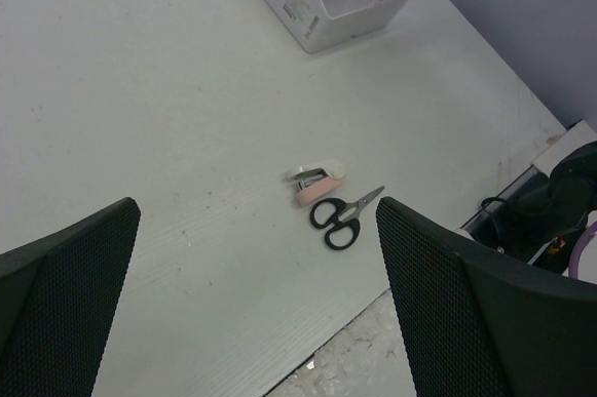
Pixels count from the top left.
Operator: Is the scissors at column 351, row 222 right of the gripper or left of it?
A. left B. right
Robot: B
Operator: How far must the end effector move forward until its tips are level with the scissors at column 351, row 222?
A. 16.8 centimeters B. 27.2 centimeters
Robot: A
